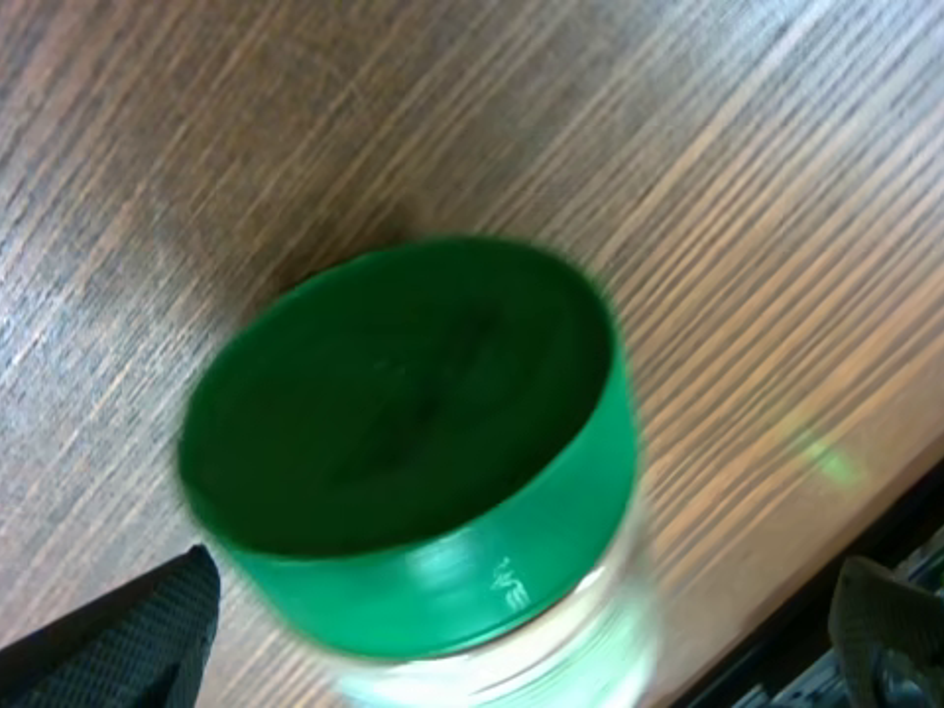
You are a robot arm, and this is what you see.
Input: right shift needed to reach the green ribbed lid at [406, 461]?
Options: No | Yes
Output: No
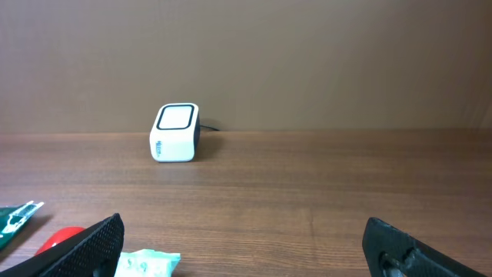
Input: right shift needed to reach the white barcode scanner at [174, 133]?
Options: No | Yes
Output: No
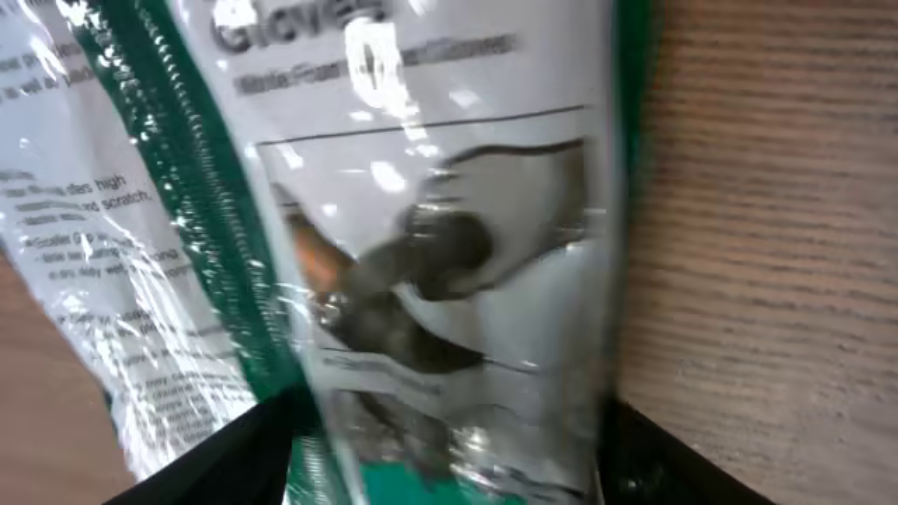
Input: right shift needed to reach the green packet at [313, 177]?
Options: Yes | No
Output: No
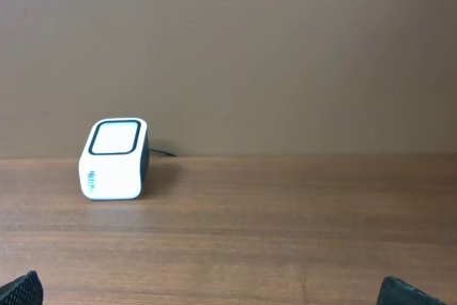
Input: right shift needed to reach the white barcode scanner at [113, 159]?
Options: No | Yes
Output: No
